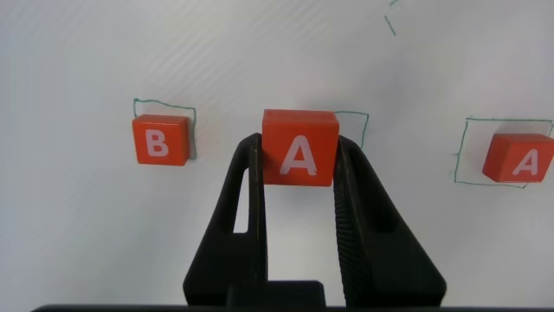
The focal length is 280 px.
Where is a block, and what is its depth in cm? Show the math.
Location: (299, 131)
Edge pixels: (262, 146), (336, 149)
Size in pixels = √((336 − 262)² + (149 − 146)²) = 74 px
Real size ≈ 2.9 cm
Distance from the camera = focal length × real size ÷ size in pixels = 280 × 2.9 ÷ 74 = 11.0 cm
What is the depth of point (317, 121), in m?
0.11
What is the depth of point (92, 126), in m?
0.18
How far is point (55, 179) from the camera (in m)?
0.20
